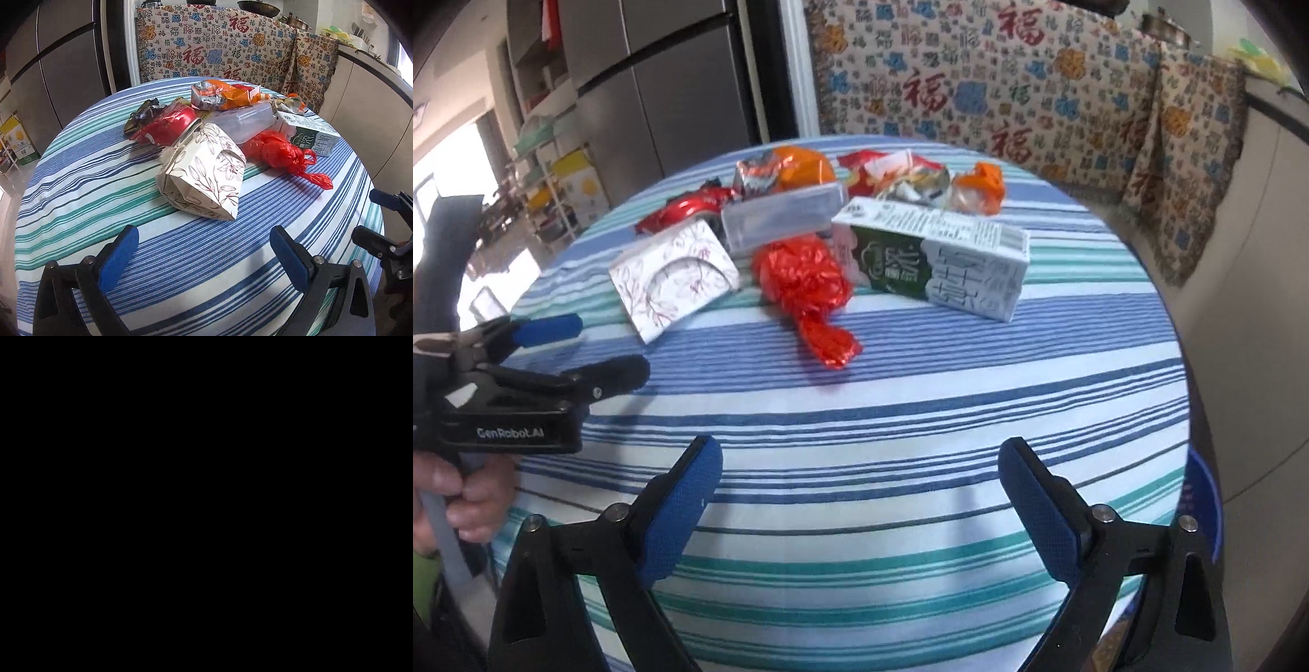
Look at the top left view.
The distance between the camera and the floral box at (204, 178) comes out to 4.8 inches.
Going straight from the floral box at (204, 178) to pixel (230, 261) covers 2.8 inches.
Looking through the camera, pixel (230, 261) is about 4.6 inches away.
A straight line from pixel (303, 194) to pixel (82, 206) would be 10.1 inches long.
As for pixel (298, 162) and pixel (245, 84), the farther away is pixel (245, 84).
Pixel (209, 108) is at a depth of 8.2 inches.
Pixel (303, 194) sits 6.5 inches from the camera.
